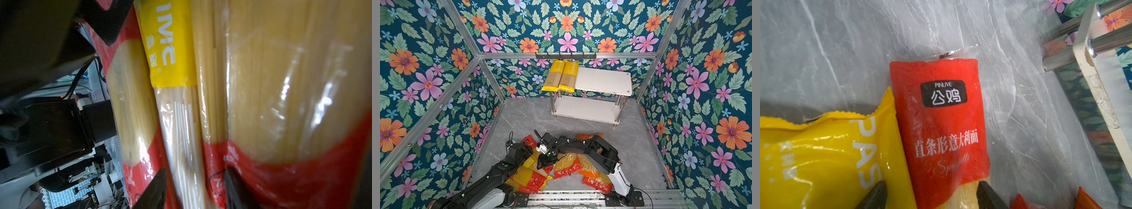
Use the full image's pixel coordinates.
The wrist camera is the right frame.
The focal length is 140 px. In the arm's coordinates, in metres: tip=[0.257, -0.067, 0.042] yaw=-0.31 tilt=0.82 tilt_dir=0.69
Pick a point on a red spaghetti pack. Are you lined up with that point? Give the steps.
Red spaghetti pack: at (940, 123)
Where the gripper would land, going straight down: (928, 184)
Gap right in the picture ≈ 0.010 m
Gap up in the picture ≈ 0.042 m
Picture right, in the arm's axes = (cos(yaw), sin(yaw)) = (cos(-0.31), sin(-0.31)) = (0.952, -0.305)
Picture up, in the arm's axes = (-sin(yaw), cos(yaw)) = (0.305, 0.952)
Move = gap right × picture right + gap up × picture up = 0.010 × (0.952, -0.305) + 0.042 × (0.305, 0.952) = (0.022, 0.037) m
Target = tip + move = (0.257, -0.067) + (0.022, 0.037) = (0.279, -0.030) m
Length of the move = √(0.022² + 0.037²) = 0.043 m
Lined up (within 0.02 m)? 0.043 ≥ 0.02, so no
